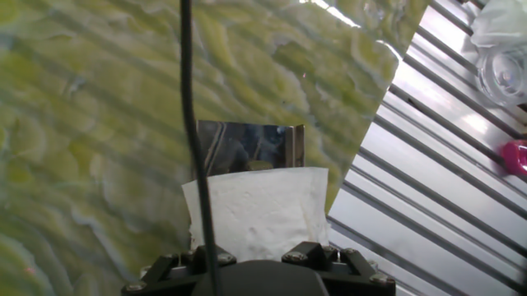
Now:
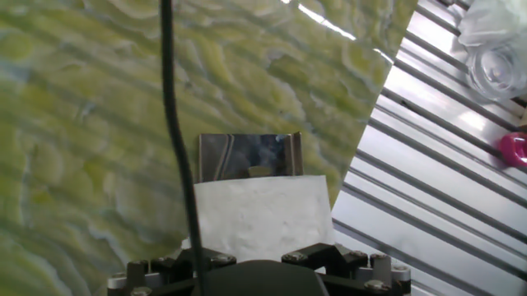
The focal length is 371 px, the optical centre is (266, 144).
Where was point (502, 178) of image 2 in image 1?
[502, 186]
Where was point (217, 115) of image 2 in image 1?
[216, 100]
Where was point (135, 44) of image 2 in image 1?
[132, 17]
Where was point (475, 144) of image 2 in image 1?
[478, 148]
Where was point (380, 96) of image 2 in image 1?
[387, 93]
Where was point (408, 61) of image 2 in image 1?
[418, 57]
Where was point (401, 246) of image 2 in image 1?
[397, 249]
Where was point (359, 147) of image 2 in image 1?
[362, 145]
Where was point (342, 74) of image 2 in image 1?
[350, 66]
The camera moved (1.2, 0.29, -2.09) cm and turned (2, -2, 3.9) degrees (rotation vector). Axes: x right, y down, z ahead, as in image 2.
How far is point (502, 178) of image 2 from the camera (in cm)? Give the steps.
In image 1: (502, 186)
Lens distortion: small
Without the rotation = (502, 186) rotated by (-2, 2, -3.9) degrees = (524, 183)
Disparity in x = 524 − 502 = 22 px
Pixels from centre = 524 − 266 = 258 px
Depth = (focal length × move right − pixels from centre × move ahead) / disparity = (371 × 1.2 − 258 × (-2.09)) / 22 = (445.2 − (-539.22)) / 22 = 984.42 / 22 = 44.7 cm
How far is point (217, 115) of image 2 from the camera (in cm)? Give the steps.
In image 1: (216, 100)
Lens distortion: small
Without the rotation = (216, 100) rotated by (-2, 2, -3.9) degrees = (227, 116)
Disparity in x = 227 − 217 = 10 px
Pixels from centre = 227 − 266 = -39 px
Depth = (focal length × move right − pixels from centre × move ahead) / disparity = (371 × 1.2 − (-39) × (-2.09)) / 10 = (445.2 − 81.51) / 10 = 363.69 / 10 = 36.4 cm
